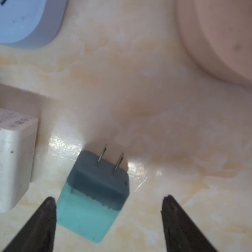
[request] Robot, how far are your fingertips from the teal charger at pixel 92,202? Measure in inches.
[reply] 0.8in
